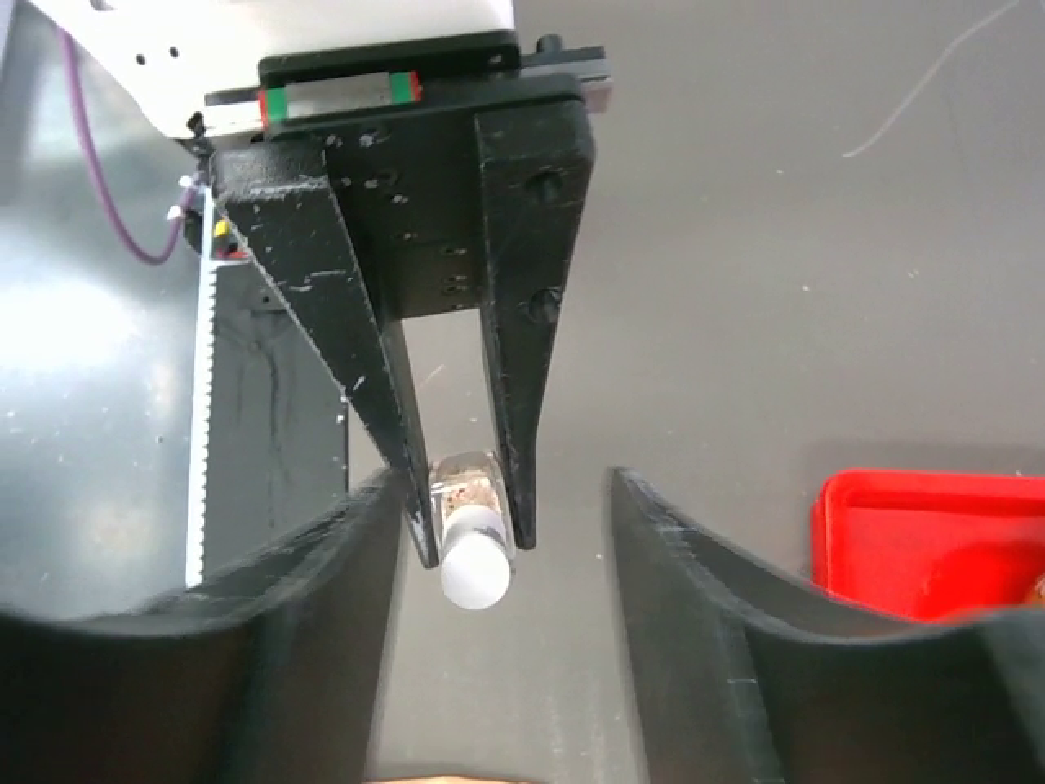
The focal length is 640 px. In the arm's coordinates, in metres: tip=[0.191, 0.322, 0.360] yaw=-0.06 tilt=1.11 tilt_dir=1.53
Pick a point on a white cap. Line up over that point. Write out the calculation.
White cap: at (477, 567)
Going straight down, the gripper lands at: (511, 493)
Error right in the image ≈ -0.006 m
Error up in the image ≈ -0.018 m
Image right, in the arm's axes = (cos(yaw), sin(yaw)) = (cos(-0.06), sin(-0.06)) = (0.998, -0.060)
Image up, in the arm's axes = (-sin(yaw), cos(yaw)) = (0.060, 0.998)
Move = error right · image right + error up · image up = -0.006 · (0.998, -0.060) + (-0.018) · (0.060, 0.998) = (-0.007, -0.018) m
New position = tip + move = (0.191, 0.322) + (-0.007, -0.018) = (0.184, 0.304) m
Distance to move = √((-0.007)² + (-0.018)²) = 0.019 m
Lined up to begin with (within 0.02 m)? 0.019 < 0.02, so yes
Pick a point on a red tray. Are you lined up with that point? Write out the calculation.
Red tray: at (911, 546)
Going straight down, the gripper lands at: (511, 493)
Error right in the image ≈ 0.279 m
Error up in the image ≈ -0.012 m
Image right, in the arm's axes = (cos(yaw), sin(yaw)) = (cos(-0.06), sin(-0.06)) = (0.998, -0.060)
Image up, in the arm's axes = (-sin(yaw), cos(yaw)) = (0.060, 0.998)
Move = error right · image right + error up · image up = 0.279 · (0.998, -0.060) + (-0.012) · (0.060, 0.998) = (0.278, -0.029) m
New position = tip + move = (0.191, 0.322) + (0.278, -0.029) = (0.469, 0.293) m
Distance to move = √(0.278² + (-0.029)²) = 0.280 m
Lined up (within 0.02 m)? 0.280 ≥ 0.02, so no
